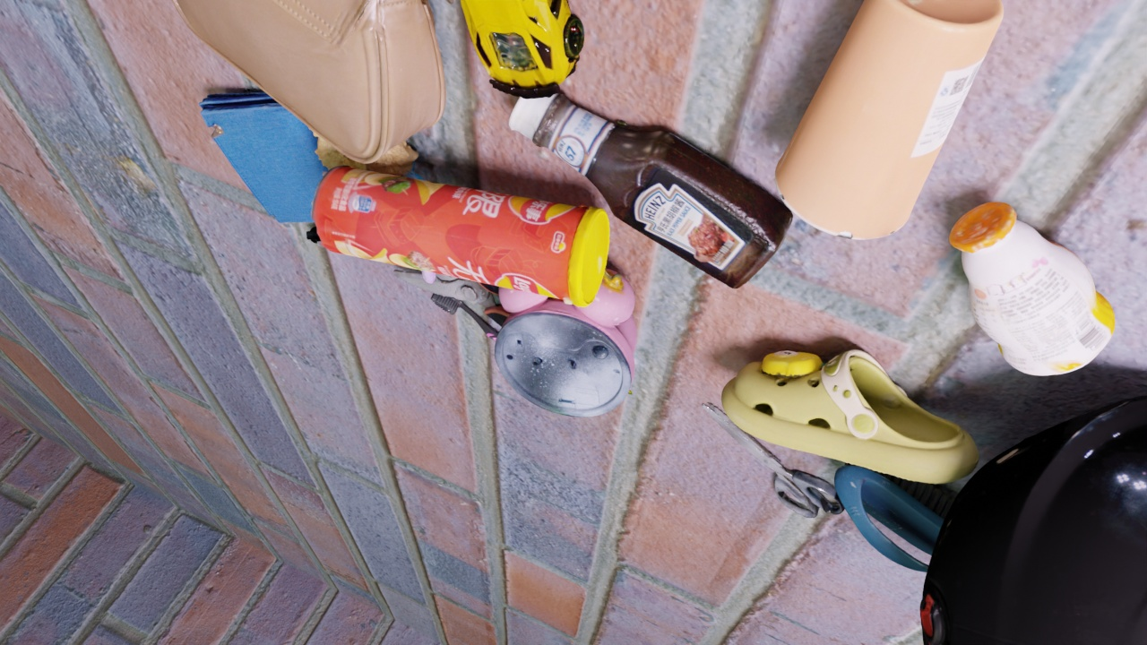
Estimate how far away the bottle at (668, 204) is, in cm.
55.3
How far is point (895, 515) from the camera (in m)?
0.68
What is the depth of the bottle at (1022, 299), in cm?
47.1
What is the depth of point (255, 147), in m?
0.72
